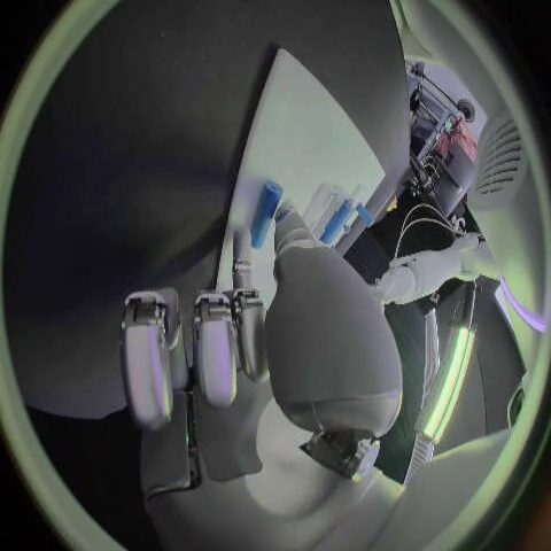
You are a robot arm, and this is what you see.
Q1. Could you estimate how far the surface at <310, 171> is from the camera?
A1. About 13.2cm.

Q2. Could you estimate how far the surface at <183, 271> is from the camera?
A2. About 12.1cm.

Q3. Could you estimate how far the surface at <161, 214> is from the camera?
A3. About 7.6cm.

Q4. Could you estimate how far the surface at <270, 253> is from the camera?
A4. About 19.6cm.

